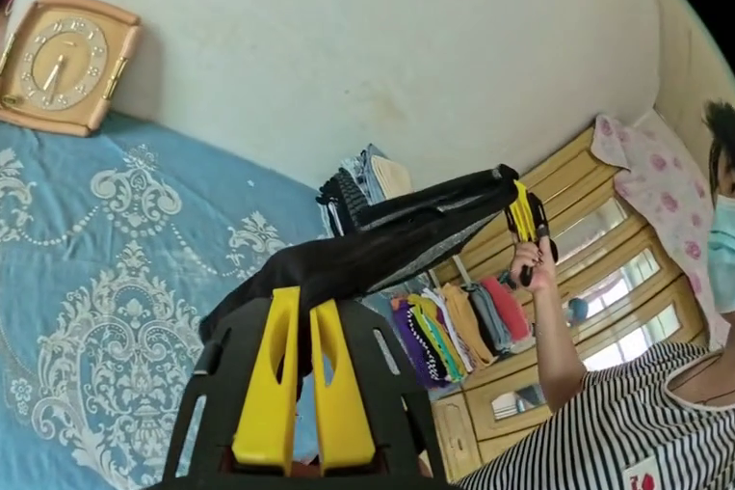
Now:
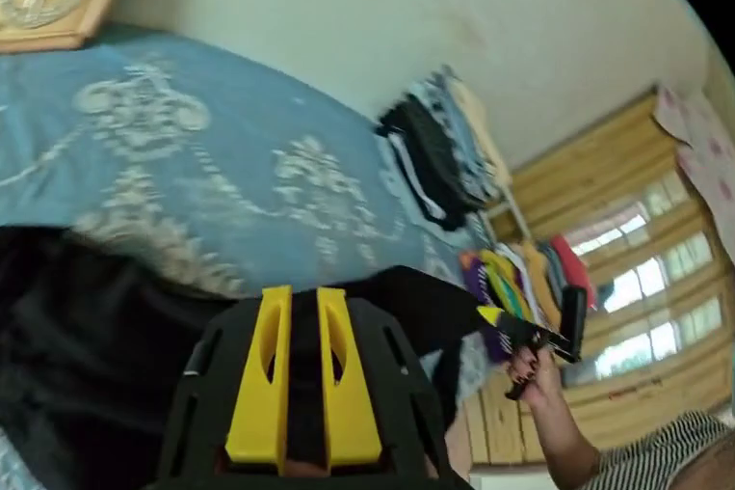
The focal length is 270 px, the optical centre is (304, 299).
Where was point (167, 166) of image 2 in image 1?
[153, 241]
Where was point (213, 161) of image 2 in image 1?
[184, 237]
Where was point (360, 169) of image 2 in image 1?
[297, 235]
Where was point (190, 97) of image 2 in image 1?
[168, 187]
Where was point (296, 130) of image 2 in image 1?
[247, 208]
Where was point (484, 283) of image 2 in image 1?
[410, 321]
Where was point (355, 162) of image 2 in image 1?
[293, 230]
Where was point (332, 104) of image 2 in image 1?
[281, 181]
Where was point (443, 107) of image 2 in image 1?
[365, 180]
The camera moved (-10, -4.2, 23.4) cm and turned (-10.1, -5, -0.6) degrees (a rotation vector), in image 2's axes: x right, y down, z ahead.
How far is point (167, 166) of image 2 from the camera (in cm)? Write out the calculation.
Match in image 1: (153, 241)
Lens distortion: too large to triangulate
Depth by eye ~ 37.8 cm
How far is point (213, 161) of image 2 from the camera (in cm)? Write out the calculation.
Match in image 1: (184, 237)
Lens distortion: too large to triangulate
Depth by eye ~ 43.6 cm
